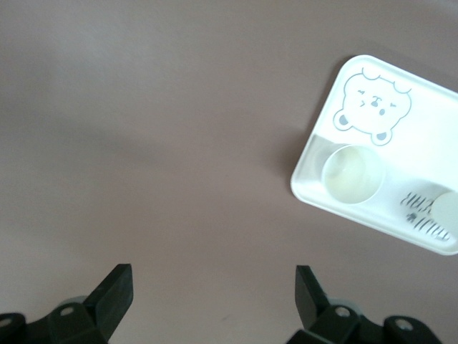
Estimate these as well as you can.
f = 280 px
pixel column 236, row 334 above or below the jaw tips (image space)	below
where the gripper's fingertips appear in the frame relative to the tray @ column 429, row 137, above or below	below
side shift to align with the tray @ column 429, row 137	12 inches to the right
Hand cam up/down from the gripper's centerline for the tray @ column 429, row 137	up
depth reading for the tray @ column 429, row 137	16 inches
